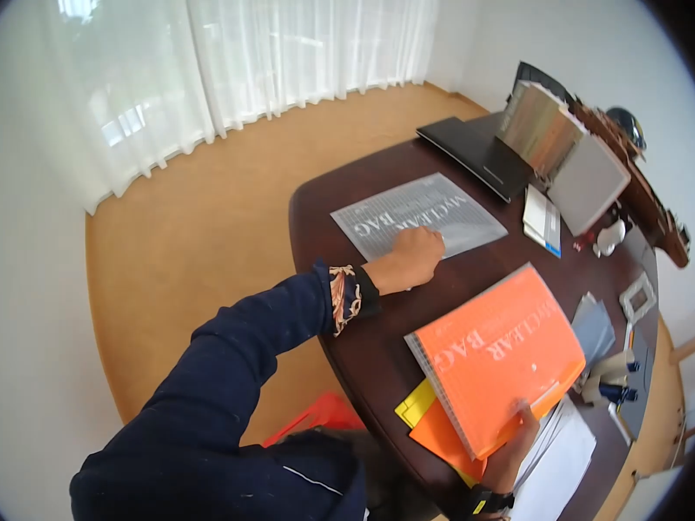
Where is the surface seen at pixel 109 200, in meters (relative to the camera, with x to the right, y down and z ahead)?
(-1.844, -0.489, 1.435)

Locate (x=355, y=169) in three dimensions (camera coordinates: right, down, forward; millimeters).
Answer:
(22, -220, 626)

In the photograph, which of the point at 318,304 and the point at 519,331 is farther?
the point at 519,331

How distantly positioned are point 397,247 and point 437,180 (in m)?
0.316

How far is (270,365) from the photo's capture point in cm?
30.1

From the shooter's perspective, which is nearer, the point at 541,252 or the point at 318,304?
the point at 318,304

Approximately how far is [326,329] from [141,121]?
2258mm

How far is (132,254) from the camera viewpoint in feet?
3.839

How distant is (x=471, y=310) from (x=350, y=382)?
8.79 inches

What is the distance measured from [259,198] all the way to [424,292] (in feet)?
4.881

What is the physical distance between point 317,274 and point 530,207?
0.631 m

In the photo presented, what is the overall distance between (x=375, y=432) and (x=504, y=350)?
0.771 ft

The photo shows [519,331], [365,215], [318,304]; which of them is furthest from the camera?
[365,215]

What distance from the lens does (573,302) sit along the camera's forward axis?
0.481m

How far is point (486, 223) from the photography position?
21.00 inches

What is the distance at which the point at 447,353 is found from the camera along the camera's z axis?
0.360 metres

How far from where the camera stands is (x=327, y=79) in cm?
218.7

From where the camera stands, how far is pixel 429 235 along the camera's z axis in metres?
0.415

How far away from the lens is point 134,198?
151.3cm

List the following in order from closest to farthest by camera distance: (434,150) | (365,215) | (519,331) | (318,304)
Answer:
(318,304) → (519,331) → (365,215) → (434,150)

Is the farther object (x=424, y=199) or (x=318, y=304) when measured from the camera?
(x=424, y=199)

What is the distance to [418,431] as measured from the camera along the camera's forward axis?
33.5cm

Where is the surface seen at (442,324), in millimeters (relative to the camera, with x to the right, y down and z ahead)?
(149, 99, 390)
